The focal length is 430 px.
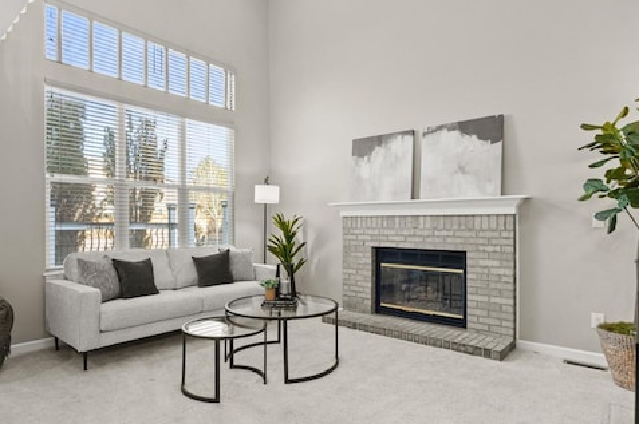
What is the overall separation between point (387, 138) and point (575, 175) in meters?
1.80

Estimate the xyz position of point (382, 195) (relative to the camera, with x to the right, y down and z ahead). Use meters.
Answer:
(0.68, -0.17, 4.66)

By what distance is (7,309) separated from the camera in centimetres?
311

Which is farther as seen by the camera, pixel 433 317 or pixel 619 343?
pixel 433 317

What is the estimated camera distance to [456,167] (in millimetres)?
4175

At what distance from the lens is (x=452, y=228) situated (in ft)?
13.8

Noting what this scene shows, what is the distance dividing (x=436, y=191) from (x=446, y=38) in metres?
1.53

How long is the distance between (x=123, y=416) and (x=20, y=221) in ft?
7.23

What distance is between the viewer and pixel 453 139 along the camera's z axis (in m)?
4.21

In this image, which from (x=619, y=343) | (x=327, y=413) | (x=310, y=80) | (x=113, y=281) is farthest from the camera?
(x=310, y=80)

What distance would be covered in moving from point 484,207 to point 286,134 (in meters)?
2.81

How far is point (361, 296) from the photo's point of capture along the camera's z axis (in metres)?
4.83

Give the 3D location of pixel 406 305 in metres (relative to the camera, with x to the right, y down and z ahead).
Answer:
(0.93, 1.01, 4.60)

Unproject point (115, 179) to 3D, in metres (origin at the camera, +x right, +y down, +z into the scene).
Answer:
(-2.07, -0.33, 4.24)

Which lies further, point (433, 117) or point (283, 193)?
point (283, 193)

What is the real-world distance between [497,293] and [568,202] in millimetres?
970

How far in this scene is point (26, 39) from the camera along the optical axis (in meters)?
3.65

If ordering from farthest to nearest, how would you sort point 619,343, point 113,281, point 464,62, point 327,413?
1. point 464,62
2. point 113,281
3. point 619,343
4. point 327,413

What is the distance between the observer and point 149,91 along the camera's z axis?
15.0ft

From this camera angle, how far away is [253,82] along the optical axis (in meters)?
5.75

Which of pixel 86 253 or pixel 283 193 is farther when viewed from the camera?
pixel 283 193

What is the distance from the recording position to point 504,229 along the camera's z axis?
3873mm

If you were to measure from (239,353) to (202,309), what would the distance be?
2.06ft
